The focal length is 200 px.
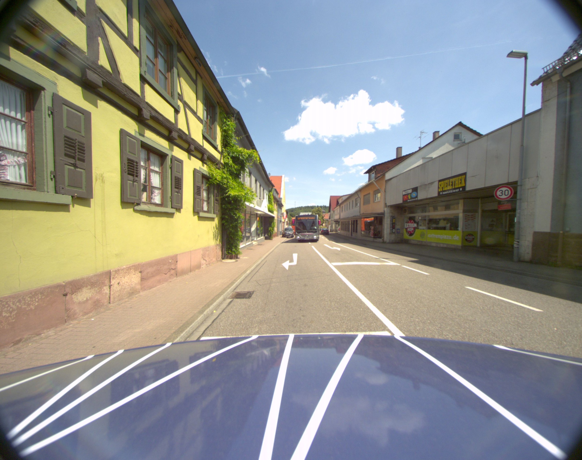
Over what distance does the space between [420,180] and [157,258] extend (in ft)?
53.8

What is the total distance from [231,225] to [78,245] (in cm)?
580

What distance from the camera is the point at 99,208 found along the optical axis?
3524 millimetres

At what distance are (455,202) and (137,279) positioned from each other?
1777 cm

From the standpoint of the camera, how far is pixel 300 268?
8341 millimetres

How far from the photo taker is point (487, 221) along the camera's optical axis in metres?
15.5

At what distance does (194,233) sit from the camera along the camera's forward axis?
6728 millimetres

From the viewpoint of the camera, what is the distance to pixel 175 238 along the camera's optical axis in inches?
225

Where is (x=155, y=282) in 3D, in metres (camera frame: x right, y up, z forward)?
(-3.29, -1.21, 4.92)

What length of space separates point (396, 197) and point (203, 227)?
16543 mm

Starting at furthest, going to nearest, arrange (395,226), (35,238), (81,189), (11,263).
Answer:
(395,226) → (81,189) → (35,238) → (11,263)

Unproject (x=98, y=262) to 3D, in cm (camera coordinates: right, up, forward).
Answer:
(-334, -52, 353)

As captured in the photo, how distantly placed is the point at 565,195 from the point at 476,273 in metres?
3.76

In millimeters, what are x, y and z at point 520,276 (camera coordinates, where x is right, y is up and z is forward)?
(7341, -1428, 6575)

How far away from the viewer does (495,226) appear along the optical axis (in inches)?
556

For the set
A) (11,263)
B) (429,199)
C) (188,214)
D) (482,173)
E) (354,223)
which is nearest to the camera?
(11,263)

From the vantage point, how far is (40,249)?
2.73 m

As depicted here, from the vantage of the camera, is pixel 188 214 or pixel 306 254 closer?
pixel 188 214

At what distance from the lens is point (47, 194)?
2.77m

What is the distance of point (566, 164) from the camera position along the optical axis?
6.83 m

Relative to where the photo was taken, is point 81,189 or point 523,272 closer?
point 81,189

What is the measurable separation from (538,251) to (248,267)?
11.0m

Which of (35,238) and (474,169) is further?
(474,169)
